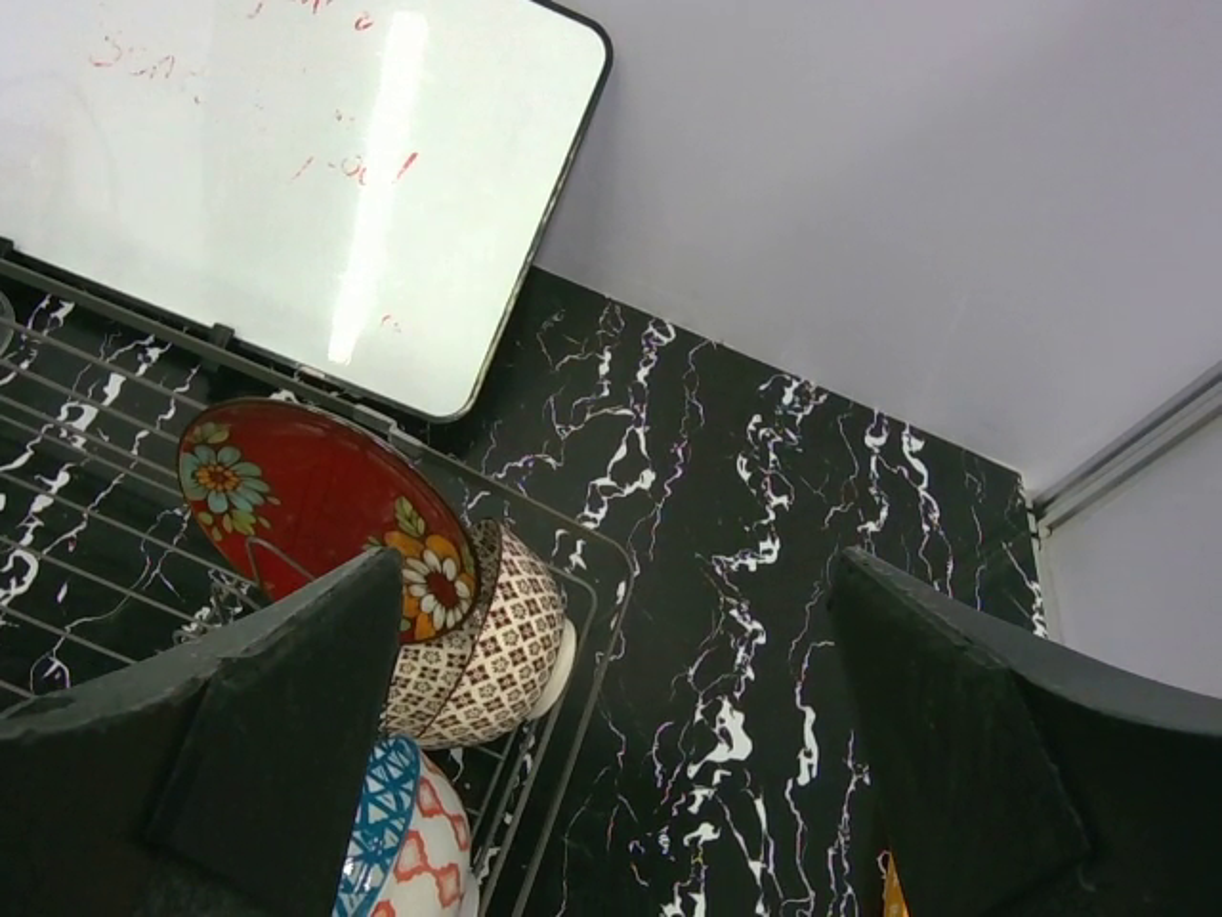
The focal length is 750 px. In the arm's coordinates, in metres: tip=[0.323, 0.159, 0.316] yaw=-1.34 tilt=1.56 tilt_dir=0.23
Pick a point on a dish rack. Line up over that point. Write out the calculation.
Dish rack: at (111, 577)
Where the gripper would land: (473, 823)
Error right in the image ≈ -0.203 m
Error up in the image ≈ 0.130 m
Image right, in the arm's axes = (cos(yaw), sin(yaw)) = (cos(-1.34), sin(-1.34)) = (0.229, -0.973)
Image up, in the arm's axes = (-sin(yaw), cos(yaw)) = (0.973, 0.229)
Move = error right * image right + error up * image up = -0.203 * (0.229, -0.973) + 0.130 * (0.973, 0.229) = (0.080, 0.227) m
Target = tip + move = (0.323, 0.159) + (0.080, 0.227) = (0.403, 0.386) m
Length of the move = sqrt(0.080^2 + 0.227^2) = 0.241 m
Lined up to begin with (within 0.02 m)? 0.241 >= 0.02, so no
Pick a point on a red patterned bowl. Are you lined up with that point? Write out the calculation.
Red patterned bowl: at (291, 488)
Where the gripper would land: (473, 823)
Error right in the image ≈ -0.107 m
Error up in the image ≈ 0.142 m
Image right, in the arm's axes = (cos(yaw), sin(yaw)) = (cos(-1.34), sin(-1.34)) = (0.229, -0.973)
Image up, in the arm's axes = (-sin(yaw), cos(yaw)) = (0.973, 0.229)
Move = error right * image right + error up * image up = -0.107 * (0.229, -0.973) + 0.142 * (0.973, 0.229) = (0.114, 0.137) m
Target = tip + move = (0.323, 0.159) + (0.114, 0.137) = (0.437, 0.296) m
Length of the move = sqrt(0.114^2 + 0.137^2) = 0.178 m
Lined up (within 0.02 m)? 0.178 >= 0.02, so no
